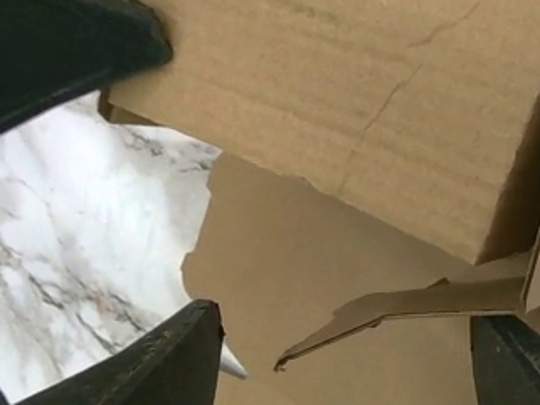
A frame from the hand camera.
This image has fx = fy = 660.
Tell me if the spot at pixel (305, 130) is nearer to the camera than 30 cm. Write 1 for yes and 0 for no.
1

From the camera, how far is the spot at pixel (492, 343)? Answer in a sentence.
It's 12 cm away.

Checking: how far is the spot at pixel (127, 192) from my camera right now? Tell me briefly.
Close to 31 cm.

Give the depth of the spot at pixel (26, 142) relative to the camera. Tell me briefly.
Depth: 36 cm.

